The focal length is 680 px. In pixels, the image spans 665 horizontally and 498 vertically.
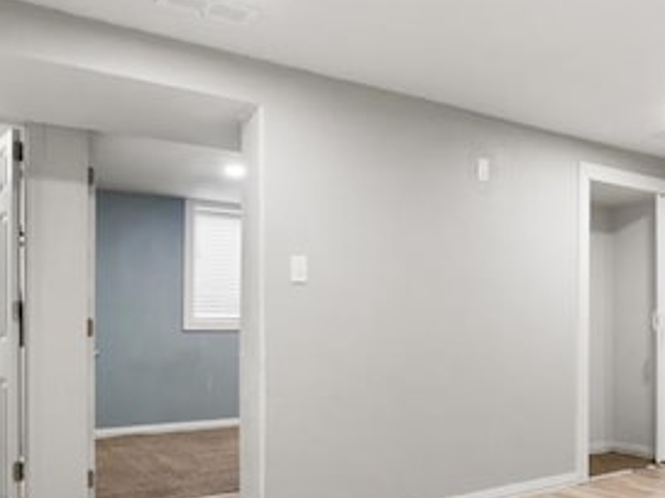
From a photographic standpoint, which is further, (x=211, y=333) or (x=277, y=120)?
(x=211, y=333)

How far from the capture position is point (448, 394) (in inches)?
149

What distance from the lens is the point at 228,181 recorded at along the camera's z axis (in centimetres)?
694

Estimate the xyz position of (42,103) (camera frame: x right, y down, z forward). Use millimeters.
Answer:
(-1277, -642, 3627)

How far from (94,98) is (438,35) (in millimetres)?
1593

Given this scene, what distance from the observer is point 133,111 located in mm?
3645

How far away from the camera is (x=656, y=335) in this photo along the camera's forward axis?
4807 millimetres

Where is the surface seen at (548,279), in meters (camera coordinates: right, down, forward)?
(1.41, 0.19, 4.22)

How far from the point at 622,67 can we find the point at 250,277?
2.10m

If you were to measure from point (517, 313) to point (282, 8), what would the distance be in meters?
2.20

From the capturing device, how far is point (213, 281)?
25.7 ft

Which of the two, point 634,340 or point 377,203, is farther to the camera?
point 634,340

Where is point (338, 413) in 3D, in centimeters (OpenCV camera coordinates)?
(5, 85, 346)

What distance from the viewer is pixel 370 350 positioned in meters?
3.59

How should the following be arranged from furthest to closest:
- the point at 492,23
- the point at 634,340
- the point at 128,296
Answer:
the point at 128,296, the point at 634,340, the point at 492,23

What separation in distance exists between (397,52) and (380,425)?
73.7 inches

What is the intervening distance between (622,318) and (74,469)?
164 inches

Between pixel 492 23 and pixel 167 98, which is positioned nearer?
pixel 492 23

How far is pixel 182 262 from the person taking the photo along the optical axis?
7665mm

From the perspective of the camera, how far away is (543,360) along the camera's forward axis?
4132 mm

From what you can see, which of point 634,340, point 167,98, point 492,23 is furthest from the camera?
point 634,340

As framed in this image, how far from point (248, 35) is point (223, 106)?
1.34ft

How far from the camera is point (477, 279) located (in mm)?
3981
